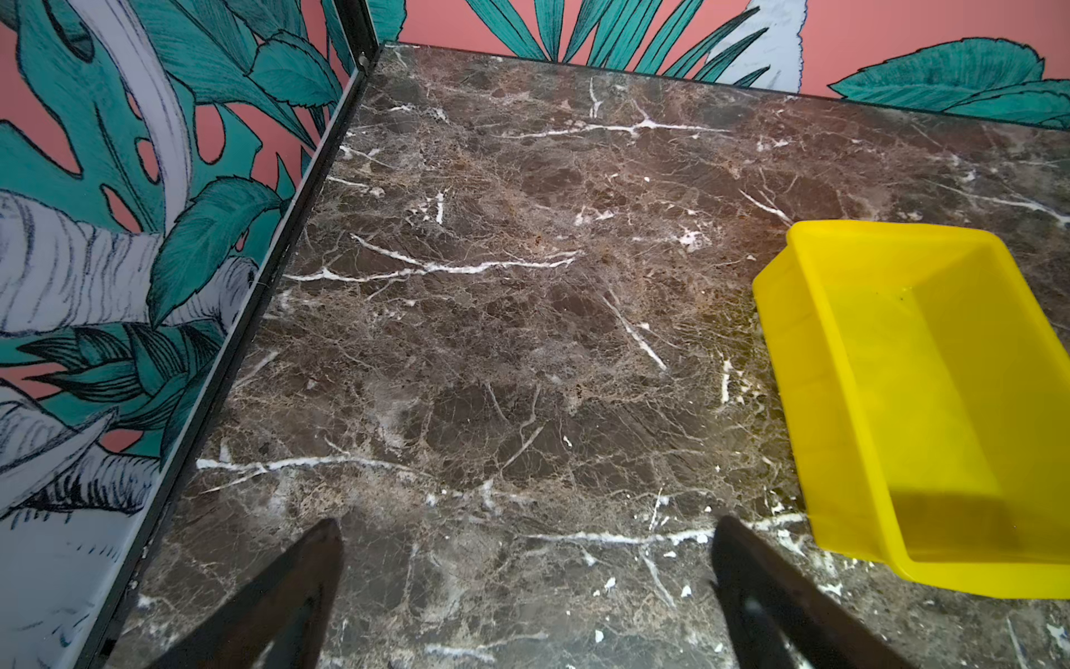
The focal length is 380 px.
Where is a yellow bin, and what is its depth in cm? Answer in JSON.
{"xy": [919, 354], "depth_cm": 34.3}
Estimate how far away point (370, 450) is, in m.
0.298
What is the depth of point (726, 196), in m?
0.412
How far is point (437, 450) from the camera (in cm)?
29.9
